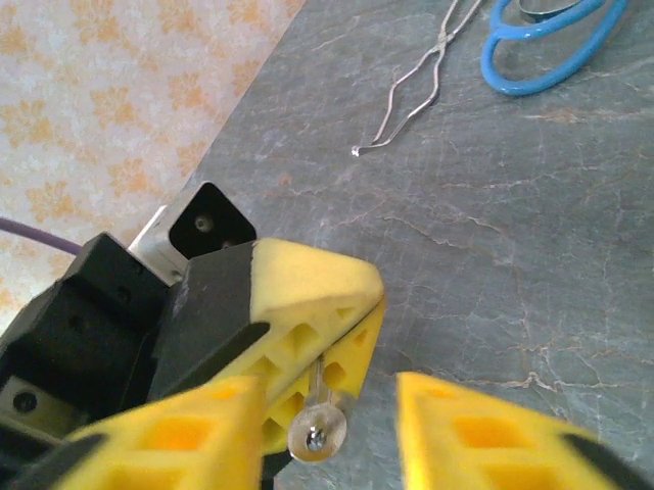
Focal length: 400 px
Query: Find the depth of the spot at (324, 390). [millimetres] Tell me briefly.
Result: The depth at the spot at (324, 390) is 116 mm.
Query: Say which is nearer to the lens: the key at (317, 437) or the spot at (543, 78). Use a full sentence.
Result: The nearer to the camera, of the key at (317, 437) and the spot at (543, 78), is the key at (317, 437).
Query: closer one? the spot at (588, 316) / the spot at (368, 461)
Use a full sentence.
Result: For the spot at (588, 316) versus the spot at (368, 461), closer to the camera is the spot at (588, 316).
